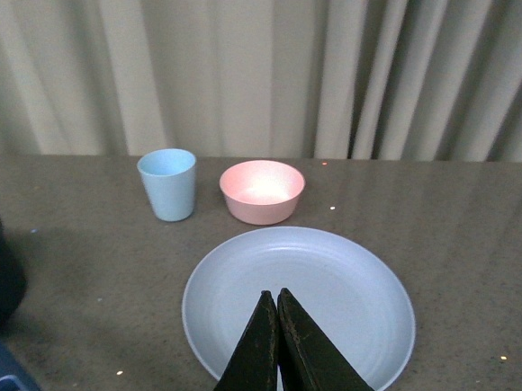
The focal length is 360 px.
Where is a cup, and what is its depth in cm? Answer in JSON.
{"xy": [168, 187], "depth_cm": 46.1}
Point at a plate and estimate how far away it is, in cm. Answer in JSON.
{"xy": [350, 293], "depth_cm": 38.6}
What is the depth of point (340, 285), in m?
0.40
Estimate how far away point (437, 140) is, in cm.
64.8
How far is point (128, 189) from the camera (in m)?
0.58
